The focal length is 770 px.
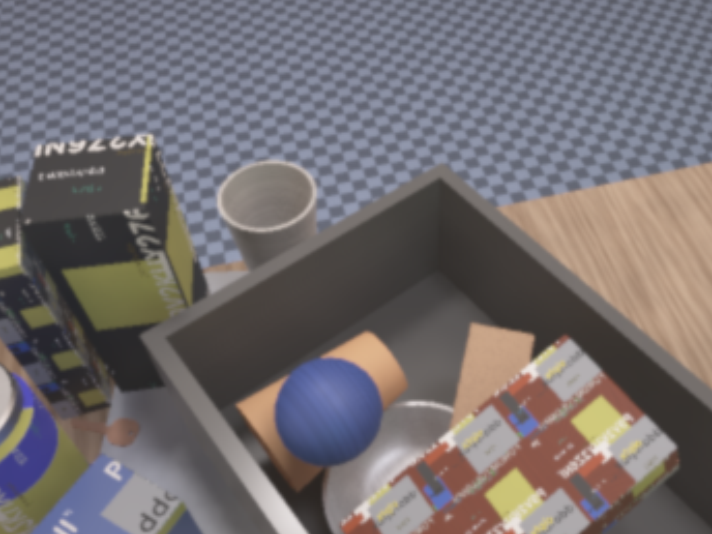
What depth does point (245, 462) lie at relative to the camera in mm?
467

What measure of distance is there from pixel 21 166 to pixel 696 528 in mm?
1726

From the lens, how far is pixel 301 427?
459mm

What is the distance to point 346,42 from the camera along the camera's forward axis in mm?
2108

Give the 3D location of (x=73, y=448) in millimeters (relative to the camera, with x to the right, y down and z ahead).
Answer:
(-191, 123, 557)

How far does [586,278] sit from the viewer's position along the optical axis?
68.0cm

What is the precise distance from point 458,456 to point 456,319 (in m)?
0.22

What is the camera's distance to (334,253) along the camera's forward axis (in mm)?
582

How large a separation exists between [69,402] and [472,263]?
329mm

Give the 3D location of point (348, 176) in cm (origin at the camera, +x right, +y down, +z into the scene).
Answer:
(-1.4, -20.6, 178.4)

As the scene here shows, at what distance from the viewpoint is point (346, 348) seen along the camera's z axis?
0.55 metres

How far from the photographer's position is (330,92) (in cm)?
198.0

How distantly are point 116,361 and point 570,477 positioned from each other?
0.35 meters

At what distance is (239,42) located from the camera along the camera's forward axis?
2134 mm
